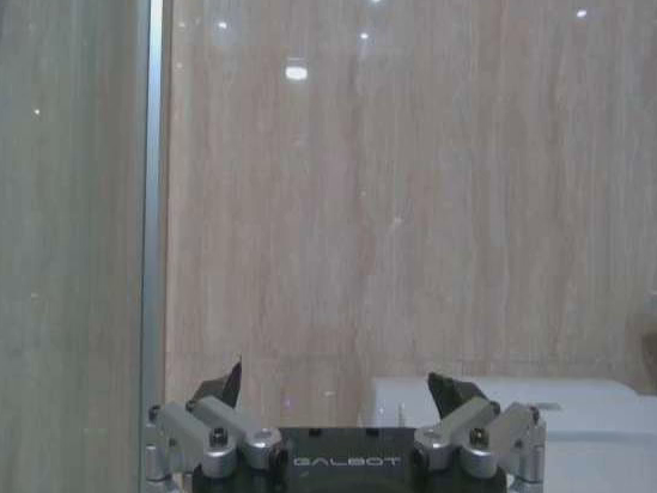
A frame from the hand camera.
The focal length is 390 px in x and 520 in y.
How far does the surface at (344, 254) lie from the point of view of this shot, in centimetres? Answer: The depth is 75.4 cm.
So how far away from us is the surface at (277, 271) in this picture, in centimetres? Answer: Its depth is about 73.9 cm.
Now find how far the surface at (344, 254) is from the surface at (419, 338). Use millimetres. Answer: About 190 mm, straight-line.
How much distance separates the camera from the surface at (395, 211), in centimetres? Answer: It's about 76.8 cm away.
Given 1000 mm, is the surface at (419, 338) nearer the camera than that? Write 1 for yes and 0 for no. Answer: 1
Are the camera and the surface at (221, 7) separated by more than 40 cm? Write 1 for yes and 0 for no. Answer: 1
